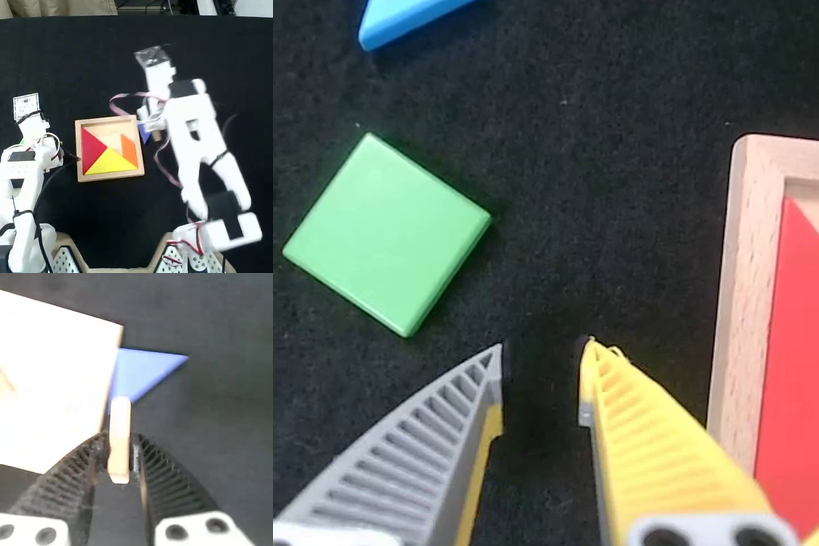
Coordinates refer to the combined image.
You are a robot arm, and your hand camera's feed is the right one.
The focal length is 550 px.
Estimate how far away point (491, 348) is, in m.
0.125
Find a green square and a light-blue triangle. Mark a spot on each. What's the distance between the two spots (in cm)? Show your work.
Green square: at (386, 233), depth ≈ 12.7 cm
Light-blue triangle: at (414, 12), depth ≈ 13.1 cm
Offset across the image ≈ 5.3 cm
Depth offset = 13.1 - 12.7 = 0.4 cm
Total distance = sqrt(offset across the image^2 + depth offset^2) = sqrt(5.3^2 + 0.4^2) = 5.3 cm
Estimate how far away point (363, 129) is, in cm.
13.6
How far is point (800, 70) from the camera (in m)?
0.144
